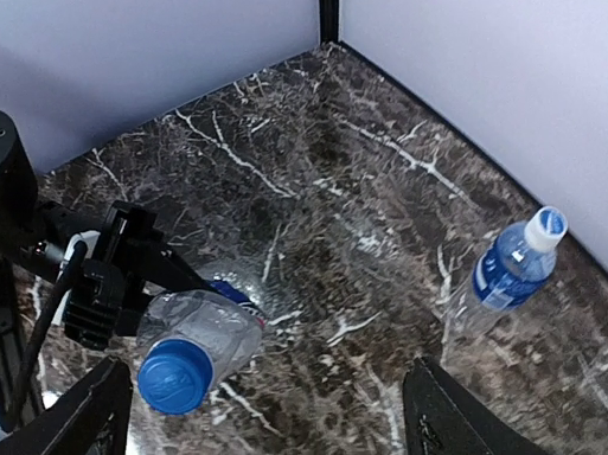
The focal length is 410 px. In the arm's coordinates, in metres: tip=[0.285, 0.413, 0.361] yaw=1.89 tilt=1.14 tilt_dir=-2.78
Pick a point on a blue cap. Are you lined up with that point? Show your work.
Blue cap: pixel (174, 375)
Where the gripper would land if it went straight down: (298, 441)
Gap right in the picture ~ -0.045 m
Gap up in the picture ~ 0.015 m
Picture right, in the arm's axes = (cos(yaw), sin(yaw)) = (cos(1.89), sin(1.89)) = (-0.314, 0.949)
Picture up, in the arm's axes = (-sin(yaw), cos(yaw)) = (-0.949, -0.314)
Move = gap right * picture right + gap up * picture up = -0.045 * (-0.314, 0.949) + 0.015 * (-0.949, -0.314) = (0.000, -0.047) m
Goal = tip + move = (0.285, 0.413) + (0.000, -0.047) = (0.285, 0.366) m
Distance to move = sqrt(0.000**2 + (-0.047)**2) = 0.047 m
Lined up (within 0.02 m)? 0.047 >= 0.02, so no
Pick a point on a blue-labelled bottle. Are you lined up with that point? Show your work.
Blue-labelled bottle: pixel (512, 270)
Where the gripper would land if it went straight down: (298, 441)
Gap right in the picture ~ 0.189 m
Gap up in the picture ~ 0.107 m
Picture right, in the arm's axes = (cos(yaw), sin(yaw)) = (cos(1.89), sin(1.89)) = (-0.314, 0.949)
Picture up, in the arm's axes = (-sin(yaw), cos(yaw)) = (-0.949, -0.314)
Move = gap right * picture right + gap up * picture up = 0.189 * (-0.314, 0.949) + 0.107 * (-0.949, -0.314) = (-0.161, 0.146) m
Goal = tip + move = (0.285, 0.413) + (-0.161, 0.146) = (0.124, 0.559) m
Distance to move = sqrt((-0.161)**2 + 0.146**2) = 0.217 m
Lined up (within 0.02 m)? 0.217 >= 0.02, so no
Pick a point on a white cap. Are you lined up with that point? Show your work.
White cap: pixel (546, 228)
Where the gripper would land if it went straight down: (298, 441)
Gap right in the picture ~ 0.204 m
Gap up in the picture ~ 0.118 m
Picture right, in the arm's axes = (cos(yaw), sin(yaw)) = (cos(1.89), sin(1.89)) = (-0.314, 0.949)
Picture up, in the arm's axes = (-sin(yaw), cos(yaw)) = (-0.949, -0.314)
Move = gap right * picture right + gap up * picture up = 0.204 * (-0.314, 0.949) + 0.118 * (-0.949, -0.314) = (-0.176, 0.157) m
Goal = tip + move = (0.285, 0.413) + (-0.176, 0.157) = (0.109, 0.570) m
Distance to move = sqrt((-0.176)**2 + 0.157**2) = 0.236 m
Lined up (within 0.02 m)? 0.236 >= 0.02, so no
